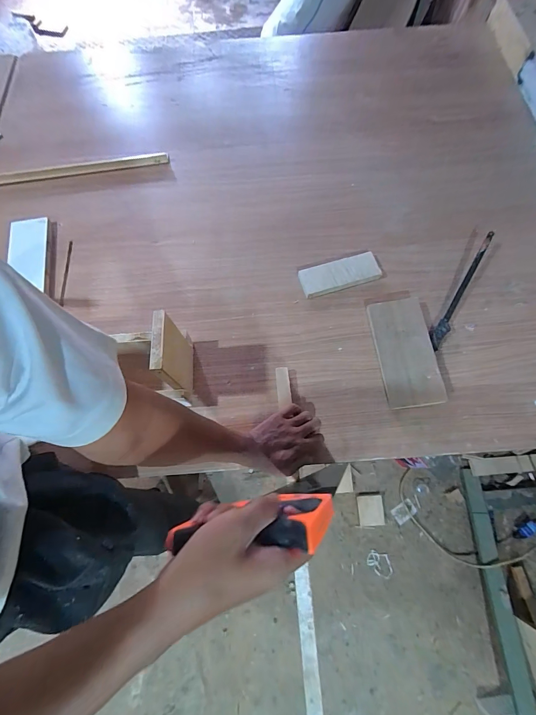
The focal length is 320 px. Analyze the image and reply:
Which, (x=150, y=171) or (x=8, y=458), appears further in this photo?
(x=150, y=171)

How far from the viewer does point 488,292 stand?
64.7 centimetres

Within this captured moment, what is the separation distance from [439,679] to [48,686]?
1.33 meters

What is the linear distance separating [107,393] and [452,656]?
4.620 feet

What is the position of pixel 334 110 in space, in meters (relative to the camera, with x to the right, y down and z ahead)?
(0.173, -0.649, 0.837)

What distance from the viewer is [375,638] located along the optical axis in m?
1.06

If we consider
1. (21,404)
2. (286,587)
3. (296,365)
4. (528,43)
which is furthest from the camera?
(286,587)

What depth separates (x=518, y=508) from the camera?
3.663ft

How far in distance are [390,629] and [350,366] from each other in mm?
1028

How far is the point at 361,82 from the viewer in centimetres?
85.7

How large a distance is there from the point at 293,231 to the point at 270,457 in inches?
19.40

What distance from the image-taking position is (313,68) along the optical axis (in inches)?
34.63

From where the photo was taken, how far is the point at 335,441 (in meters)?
0.56

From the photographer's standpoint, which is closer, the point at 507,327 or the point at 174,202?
the point at 507,327

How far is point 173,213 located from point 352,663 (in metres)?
1.44

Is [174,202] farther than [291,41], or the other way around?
[291,41]

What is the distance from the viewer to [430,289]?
25.71 inches

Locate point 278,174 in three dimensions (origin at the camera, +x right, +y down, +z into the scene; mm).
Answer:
(25, -442, 772)

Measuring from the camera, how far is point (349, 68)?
87.2cm

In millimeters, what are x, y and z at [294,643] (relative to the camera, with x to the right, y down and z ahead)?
(88, 948, 1057)

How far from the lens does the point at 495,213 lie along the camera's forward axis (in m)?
0.71

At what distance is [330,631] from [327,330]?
1073 millimetres

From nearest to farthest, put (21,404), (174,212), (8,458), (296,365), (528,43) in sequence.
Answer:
(21,404) → (8,458) → (296,365) → (174,212) → (528,43)
